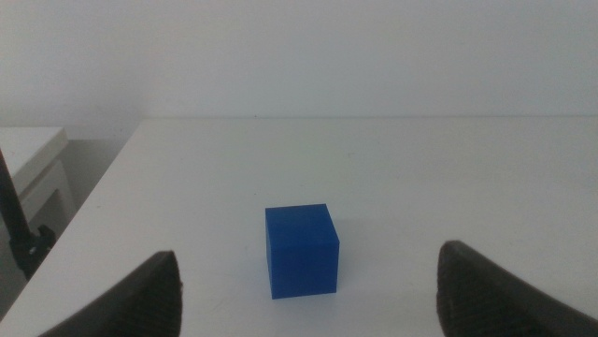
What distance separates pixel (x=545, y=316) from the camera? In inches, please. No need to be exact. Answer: 3 in
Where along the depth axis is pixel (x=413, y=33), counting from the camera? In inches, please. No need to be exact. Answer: 23 in
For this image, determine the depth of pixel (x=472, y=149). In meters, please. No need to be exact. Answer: 0.56 m
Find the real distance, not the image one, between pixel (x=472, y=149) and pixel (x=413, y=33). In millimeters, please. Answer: 177 mm
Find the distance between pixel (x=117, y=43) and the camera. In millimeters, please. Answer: 582 mm
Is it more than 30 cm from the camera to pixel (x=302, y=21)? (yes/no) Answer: Yes
